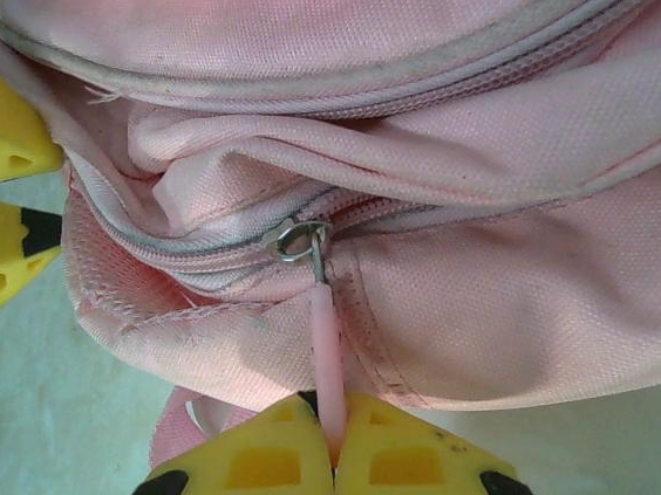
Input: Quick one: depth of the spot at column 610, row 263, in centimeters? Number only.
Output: 8.8
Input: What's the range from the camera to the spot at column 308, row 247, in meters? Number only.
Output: 0.102
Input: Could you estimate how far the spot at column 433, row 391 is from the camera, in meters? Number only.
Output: 0.098
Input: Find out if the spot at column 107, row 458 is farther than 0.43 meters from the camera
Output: No.
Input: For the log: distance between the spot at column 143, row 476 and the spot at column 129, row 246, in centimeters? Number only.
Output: 10.5
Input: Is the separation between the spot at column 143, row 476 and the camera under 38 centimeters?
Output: Yes.
